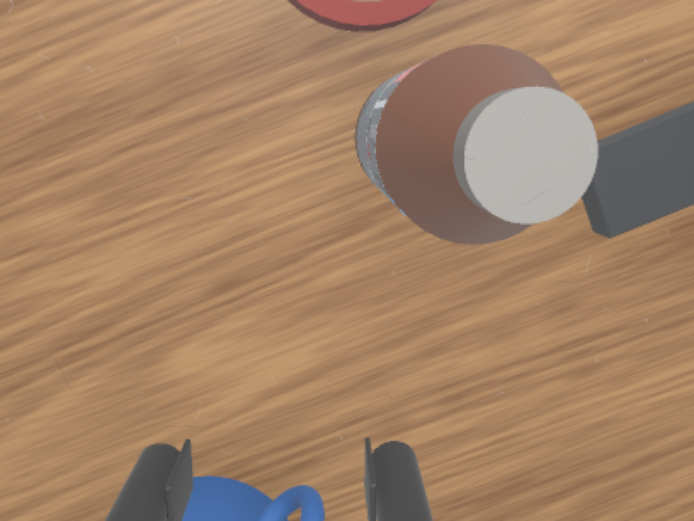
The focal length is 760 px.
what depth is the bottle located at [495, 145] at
6.7 inches
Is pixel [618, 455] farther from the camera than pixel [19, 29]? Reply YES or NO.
YES
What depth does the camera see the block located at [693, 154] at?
12.9 inches
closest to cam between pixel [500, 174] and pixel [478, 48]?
pixel [500, 174]
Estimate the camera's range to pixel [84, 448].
14.2 inches
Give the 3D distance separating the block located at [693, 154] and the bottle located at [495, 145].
7.7 inches
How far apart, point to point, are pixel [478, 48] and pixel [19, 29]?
8.3 inches
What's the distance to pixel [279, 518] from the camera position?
13.5 inches
